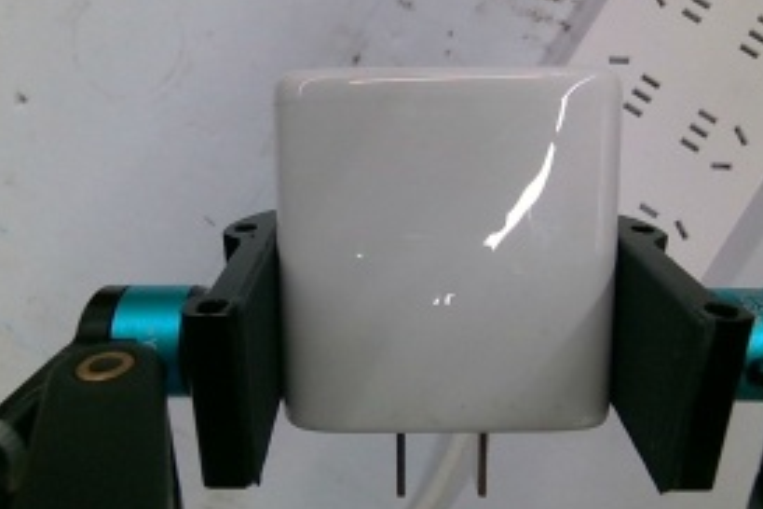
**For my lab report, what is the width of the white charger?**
5.1 cm

